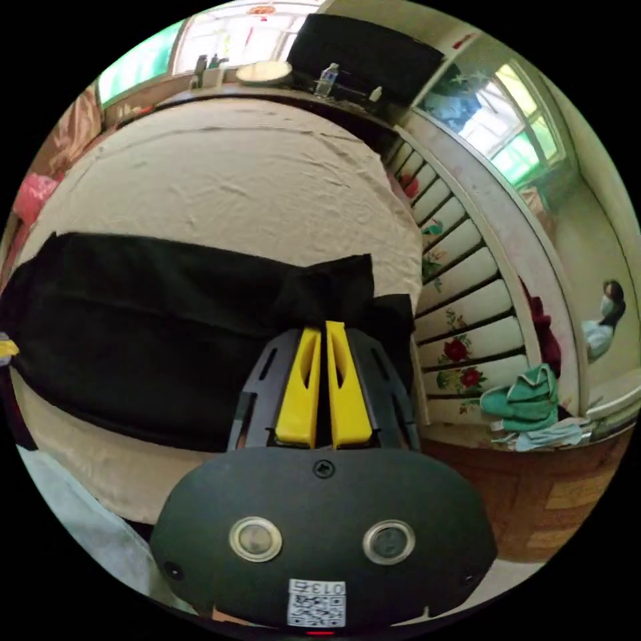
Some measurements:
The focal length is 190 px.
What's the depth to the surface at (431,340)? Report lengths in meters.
0.761 m
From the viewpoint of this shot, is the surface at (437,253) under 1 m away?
yes
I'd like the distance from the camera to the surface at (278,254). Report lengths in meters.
0.232 m
